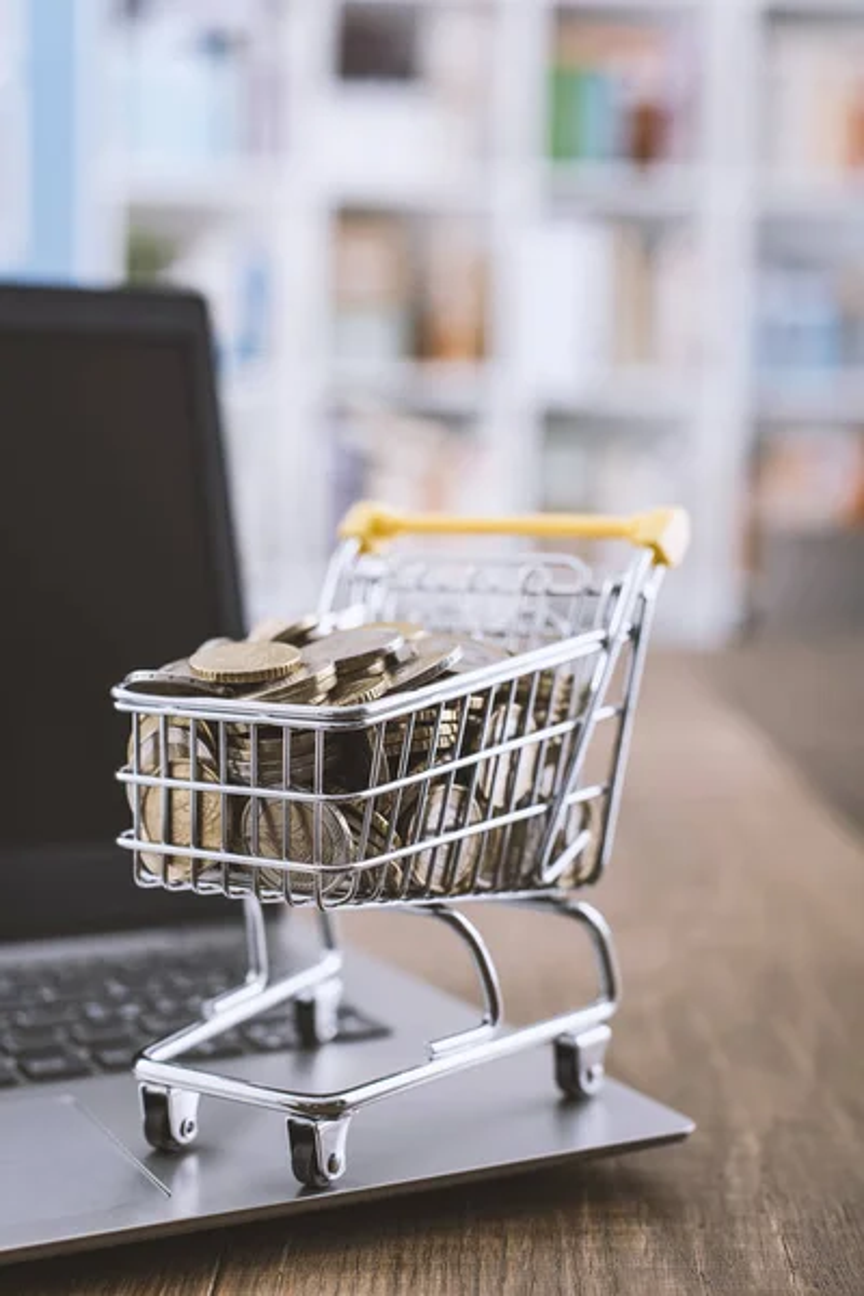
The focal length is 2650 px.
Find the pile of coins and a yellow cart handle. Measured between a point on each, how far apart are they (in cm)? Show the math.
Pile of coins: pixel (346, 767), depth ~ 48.3 cm
Yellow cart handle: pixel (538, 525), depth ~ 57.2 cm
Difference in the image plane ~ 6.2 cm
Depth difference = 57.2 - 48.3 = 8.9 cm
Distance = sqrt(difference in the image plane**2 + depth difference**2) = sqrt(6.2**2 + 8.9**2) = 10.8 cm
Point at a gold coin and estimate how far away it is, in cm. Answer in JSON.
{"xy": [182, 821], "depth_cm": 48.9}
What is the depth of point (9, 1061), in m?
0.540
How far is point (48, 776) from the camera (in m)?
0.666
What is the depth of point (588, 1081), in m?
0.527
